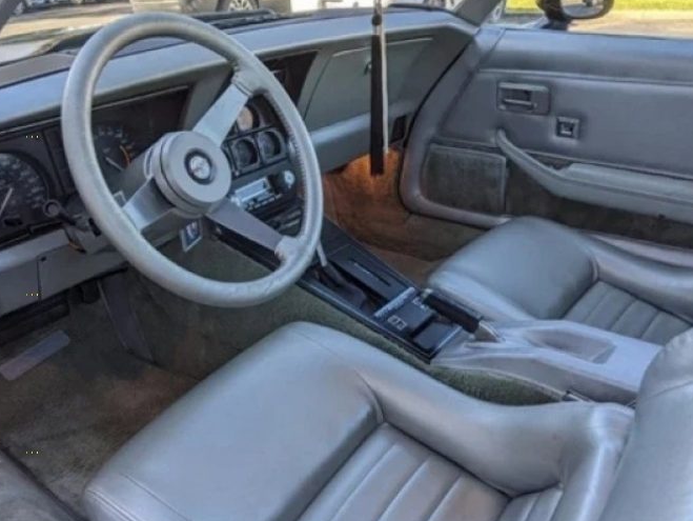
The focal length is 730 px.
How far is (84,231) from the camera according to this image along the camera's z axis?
61.1 inches

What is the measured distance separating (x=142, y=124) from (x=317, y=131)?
2.55 ft

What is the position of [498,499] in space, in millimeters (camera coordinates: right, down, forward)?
(258, 404, 1216)

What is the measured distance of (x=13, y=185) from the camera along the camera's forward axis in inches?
60.3

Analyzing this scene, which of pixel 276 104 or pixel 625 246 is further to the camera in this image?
pixel 625 246

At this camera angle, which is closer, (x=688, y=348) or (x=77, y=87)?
(x=688, y=348)

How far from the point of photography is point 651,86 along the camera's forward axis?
6.98ft

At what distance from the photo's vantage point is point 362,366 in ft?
4.54

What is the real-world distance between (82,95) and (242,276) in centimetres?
69

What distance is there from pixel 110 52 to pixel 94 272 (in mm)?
711

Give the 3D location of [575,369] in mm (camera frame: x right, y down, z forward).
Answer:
(458, 220, 1461)

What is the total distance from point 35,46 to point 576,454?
51.6 inches

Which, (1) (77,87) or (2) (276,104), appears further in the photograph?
(2) (276,104)

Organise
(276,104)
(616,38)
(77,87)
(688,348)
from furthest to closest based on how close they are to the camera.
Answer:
(616,38)
(276,104)
(77,87)
(688,348)

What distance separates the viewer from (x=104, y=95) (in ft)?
4.90

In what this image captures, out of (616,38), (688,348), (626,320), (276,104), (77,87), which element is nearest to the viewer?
(688,348)

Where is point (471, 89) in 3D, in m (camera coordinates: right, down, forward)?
(0.42, -0.58, 2.53)

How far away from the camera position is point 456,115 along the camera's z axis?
8.50 feet

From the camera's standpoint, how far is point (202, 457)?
1.18 meters

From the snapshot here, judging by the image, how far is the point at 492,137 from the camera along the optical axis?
252 cm

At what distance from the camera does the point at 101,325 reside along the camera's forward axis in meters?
2.19

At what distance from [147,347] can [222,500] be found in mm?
1140

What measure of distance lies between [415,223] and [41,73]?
1.55 metres
